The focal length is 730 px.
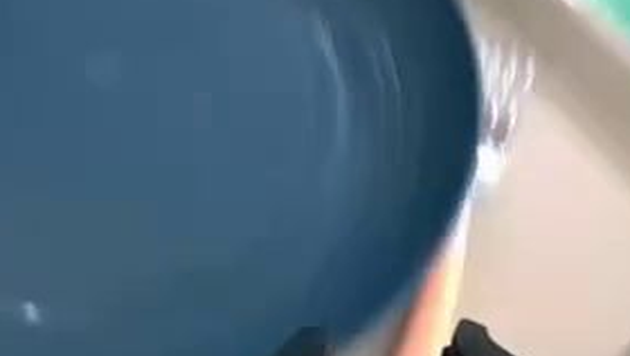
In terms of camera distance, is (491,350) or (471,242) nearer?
(491,350)

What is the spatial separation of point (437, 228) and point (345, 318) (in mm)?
40

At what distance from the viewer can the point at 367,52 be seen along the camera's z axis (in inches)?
10.16

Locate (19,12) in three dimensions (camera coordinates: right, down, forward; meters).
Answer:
(-0.097, -0.054, 0.246)

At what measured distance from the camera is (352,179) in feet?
0.79

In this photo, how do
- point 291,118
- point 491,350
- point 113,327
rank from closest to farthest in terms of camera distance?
point 491,350 < point 113,327 < point 291,118

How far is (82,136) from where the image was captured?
0.754 ft

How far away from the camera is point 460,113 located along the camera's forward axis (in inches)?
9.41

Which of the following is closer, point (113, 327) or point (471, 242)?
point (113, 327)

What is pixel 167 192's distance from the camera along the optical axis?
0.744 feet

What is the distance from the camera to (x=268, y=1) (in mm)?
268

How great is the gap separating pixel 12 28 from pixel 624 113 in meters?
0.23

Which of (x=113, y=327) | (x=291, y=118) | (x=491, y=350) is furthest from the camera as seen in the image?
(x=291, y=118)

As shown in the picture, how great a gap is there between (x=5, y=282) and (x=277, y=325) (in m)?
0.08

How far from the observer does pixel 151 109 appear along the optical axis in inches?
9.45

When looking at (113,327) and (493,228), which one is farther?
(493,228)

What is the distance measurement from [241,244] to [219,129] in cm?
4.1

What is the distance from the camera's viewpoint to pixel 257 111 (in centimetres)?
24.7

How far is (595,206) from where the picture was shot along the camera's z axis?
27.1 cm

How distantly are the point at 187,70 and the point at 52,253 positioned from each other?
3.05 inches

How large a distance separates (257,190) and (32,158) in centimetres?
6.8

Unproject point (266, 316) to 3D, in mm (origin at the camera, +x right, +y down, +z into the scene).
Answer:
(-14, 41, 213)

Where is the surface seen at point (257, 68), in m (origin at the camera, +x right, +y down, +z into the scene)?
(-0.020, -0.037, 0.255)
